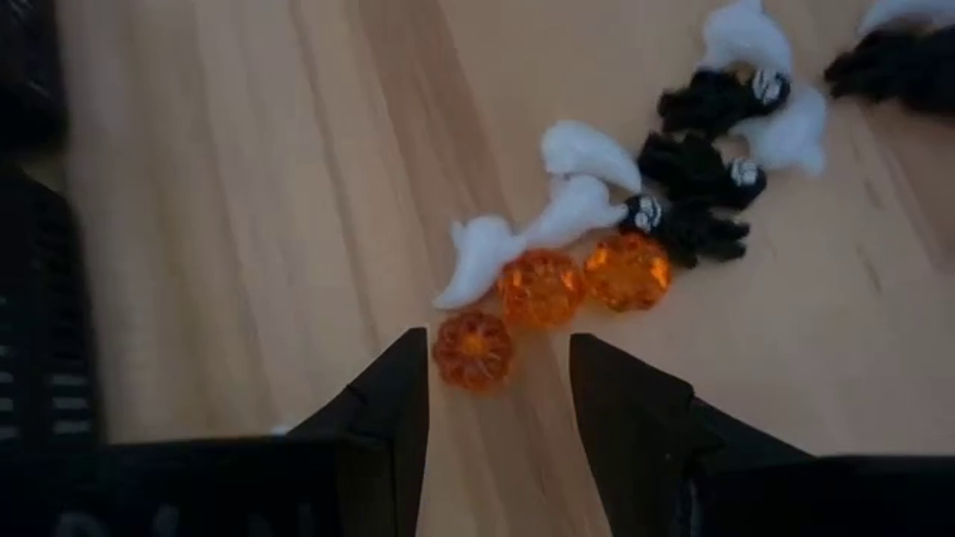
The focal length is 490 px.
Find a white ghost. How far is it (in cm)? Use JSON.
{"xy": [582, 151], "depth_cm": 13.4}
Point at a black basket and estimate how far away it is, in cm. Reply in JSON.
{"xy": [48, 375], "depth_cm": 13.0}
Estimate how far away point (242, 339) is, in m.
0.147
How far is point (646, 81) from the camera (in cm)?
14.9
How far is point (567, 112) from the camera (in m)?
0.149
